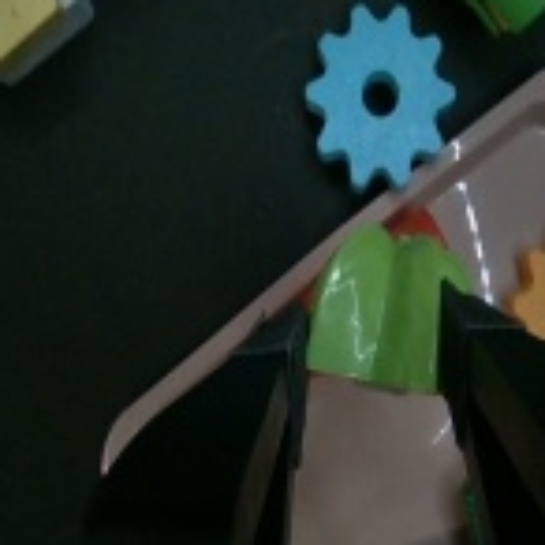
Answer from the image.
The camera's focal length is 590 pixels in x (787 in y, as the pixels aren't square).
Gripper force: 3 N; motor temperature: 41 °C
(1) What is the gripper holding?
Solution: It appears to be holding a shiny, ridged green object between its fingers.
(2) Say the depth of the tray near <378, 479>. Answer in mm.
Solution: 207 millimetres
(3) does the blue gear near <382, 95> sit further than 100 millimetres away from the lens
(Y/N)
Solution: Y
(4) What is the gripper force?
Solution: The gripper force is 3 N.
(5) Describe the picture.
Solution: A dark gripper is at a glossy green object over a pale pinkish tray on a black surface, with a blue gear beside the tray and part of an orange object inside it.
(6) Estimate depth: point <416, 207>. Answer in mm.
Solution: 197 millimetres
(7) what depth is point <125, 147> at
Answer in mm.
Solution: 202 millimetres
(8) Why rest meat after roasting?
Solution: Resting helps the meat keep its juices when it is cut.
